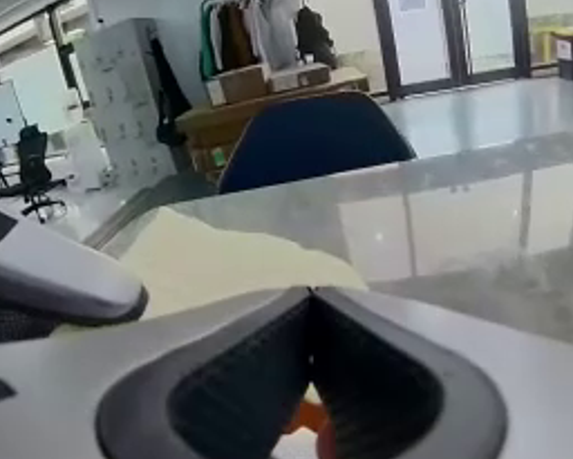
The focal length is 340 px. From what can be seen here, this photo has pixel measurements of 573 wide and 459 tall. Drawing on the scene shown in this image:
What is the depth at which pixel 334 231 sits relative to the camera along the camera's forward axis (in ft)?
1.441

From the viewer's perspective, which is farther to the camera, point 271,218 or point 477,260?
point 271,218

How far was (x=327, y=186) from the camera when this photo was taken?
53.4 cm

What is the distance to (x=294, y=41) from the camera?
2837 mm

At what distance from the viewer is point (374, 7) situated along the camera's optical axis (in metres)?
2.972

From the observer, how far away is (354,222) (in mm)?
443

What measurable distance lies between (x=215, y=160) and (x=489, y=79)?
10.345ft

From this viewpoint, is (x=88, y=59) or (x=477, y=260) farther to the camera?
(x=88, y=59)

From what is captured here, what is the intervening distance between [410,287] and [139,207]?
3.107 m

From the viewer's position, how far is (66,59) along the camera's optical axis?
3895 millimetres

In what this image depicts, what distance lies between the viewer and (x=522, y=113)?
8.105 ft

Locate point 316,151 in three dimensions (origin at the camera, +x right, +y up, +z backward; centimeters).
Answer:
(6.2, 16.0, -68.8)

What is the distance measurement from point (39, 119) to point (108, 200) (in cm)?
232.8

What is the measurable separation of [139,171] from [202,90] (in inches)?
47.19

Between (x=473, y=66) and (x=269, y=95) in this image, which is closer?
(x=269, y=95)

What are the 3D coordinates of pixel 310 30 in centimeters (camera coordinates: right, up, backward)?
(20.8, 182.6, -275.8)

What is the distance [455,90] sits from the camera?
3.322 m

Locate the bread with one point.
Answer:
(213, 254)
